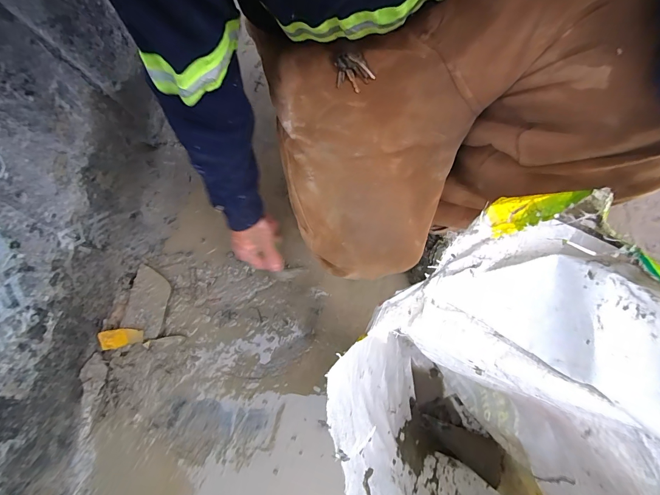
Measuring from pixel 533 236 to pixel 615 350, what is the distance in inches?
3.24

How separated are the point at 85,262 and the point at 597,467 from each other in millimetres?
703

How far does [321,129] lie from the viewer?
0.398 meters

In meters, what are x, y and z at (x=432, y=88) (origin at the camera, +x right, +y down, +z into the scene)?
(0.108, -0.168, 0.362)

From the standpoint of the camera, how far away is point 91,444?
55.0cm

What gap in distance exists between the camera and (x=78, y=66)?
52.5cm

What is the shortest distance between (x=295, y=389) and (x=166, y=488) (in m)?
0.244

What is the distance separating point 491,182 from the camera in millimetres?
414

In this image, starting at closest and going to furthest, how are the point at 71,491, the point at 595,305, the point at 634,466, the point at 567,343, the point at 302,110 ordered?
the point at 595,305 → the point at 567,343 → the point at 634,466 → the point at 302,110 → the point at 71,491

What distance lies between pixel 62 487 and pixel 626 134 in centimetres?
81.8

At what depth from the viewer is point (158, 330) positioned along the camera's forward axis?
594mm

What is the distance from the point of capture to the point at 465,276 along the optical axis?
0.793 ft

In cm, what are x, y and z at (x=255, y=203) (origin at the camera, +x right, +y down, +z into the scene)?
(-11.4, -6.7, 52.3)

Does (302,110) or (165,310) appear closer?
(302,110)

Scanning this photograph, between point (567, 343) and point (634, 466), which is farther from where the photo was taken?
point (634, 466)

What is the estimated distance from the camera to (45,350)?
493 millimetres

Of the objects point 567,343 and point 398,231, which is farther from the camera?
point 398,231

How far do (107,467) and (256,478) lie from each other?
0.240m

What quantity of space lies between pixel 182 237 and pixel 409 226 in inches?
18.90

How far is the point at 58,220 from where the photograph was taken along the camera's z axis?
507mm

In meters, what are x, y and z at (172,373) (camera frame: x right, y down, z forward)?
(-0.272, 0.217, 0.590)

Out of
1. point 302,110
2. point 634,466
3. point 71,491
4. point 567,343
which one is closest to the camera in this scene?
point 567,343

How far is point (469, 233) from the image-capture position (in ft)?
0.817
